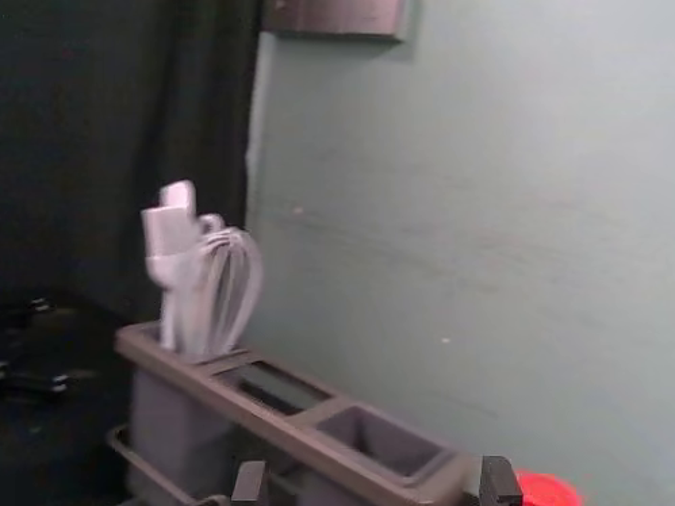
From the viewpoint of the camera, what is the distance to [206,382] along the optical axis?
30.3 cm

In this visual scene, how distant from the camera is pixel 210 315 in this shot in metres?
0.354

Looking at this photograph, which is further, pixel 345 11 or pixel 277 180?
pixel 277 180

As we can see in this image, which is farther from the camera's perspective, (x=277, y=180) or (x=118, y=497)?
(x=277, y=180)

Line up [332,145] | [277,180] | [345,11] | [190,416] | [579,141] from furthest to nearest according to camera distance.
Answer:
[277,180] > [332,145] > [345,11] > [579,141] > [190,416]

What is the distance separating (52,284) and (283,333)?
1.318 ft

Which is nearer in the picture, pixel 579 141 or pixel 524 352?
pixel 579 141

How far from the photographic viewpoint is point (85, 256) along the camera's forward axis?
892 millimetres

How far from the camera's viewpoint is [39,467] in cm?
43.8

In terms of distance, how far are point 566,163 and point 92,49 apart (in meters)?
0.704

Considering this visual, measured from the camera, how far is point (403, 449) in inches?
11.25

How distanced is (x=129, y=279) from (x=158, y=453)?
65.1cm

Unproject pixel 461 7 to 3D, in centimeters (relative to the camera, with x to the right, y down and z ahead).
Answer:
(17.7, -34.9, 77.2)

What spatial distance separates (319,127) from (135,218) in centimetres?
35.3

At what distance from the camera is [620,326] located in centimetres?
69.4

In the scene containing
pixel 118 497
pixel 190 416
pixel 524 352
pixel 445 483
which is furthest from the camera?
pixel 524 352

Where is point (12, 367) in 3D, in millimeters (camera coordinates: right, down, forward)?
(-241, 85, 389)

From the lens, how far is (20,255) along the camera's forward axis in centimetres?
83.2

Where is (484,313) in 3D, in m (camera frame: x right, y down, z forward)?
(0.219, 0.090, 0.789)

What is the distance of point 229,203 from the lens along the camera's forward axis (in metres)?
0.969

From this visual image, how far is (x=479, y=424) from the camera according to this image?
808 millimetres

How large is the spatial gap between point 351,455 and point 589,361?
57.6cm

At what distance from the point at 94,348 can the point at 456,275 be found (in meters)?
0.518
